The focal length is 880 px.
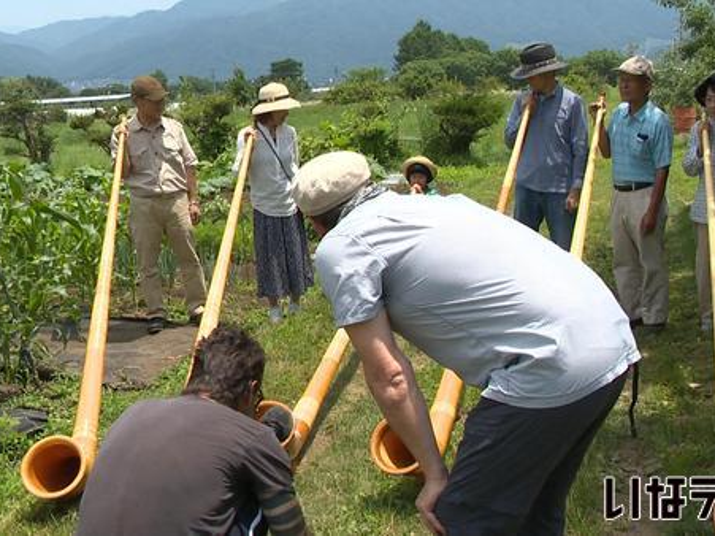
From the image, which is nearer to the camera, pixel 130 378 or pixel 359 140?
pixel 130 378

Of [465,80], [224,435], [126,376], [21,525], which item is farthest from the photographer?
[465,80]

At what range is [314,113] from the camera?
95.6 feet

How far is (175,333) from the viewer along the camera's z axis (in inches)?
249

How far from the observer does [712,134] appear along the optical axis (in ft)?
16.8

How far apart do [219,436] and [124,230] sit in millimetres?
5157

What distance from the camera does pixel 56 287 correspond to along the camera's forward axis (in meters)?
5.29

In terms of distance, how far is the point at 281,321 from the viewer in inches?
246

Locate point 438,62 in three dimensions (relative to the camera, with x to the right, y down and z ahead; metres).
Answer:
(6.79, -17.23, 73.96)

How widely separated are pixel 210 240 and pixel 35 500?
14.5 feet

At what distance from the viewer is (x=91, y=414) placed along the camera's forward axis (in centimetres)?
404

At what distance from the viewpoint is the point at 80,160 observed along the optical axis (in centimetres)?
1870

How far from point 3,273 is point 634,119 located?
3.78 m

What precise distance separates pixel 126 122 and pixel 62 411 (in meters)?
2.21

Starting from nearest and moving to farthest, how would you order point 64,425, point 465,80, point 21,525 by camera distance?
point 21,525
point 64,425
point 465,80

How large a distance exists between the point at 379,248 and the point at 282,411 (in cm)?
127

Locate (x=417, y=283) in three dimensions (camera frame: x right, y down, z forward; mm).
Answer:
(148, 37, 2168)

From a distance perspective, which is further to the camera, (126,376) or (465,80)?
(465,80)

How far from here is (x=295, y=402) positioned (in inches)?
192

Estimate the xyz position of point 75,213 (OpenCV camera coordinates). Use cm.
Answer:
(-211, -41, 667)

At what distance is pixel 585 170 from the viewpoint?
5.42 m

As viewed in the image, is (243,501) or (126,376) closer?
(243,501)

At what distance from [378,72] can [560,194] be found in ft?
122
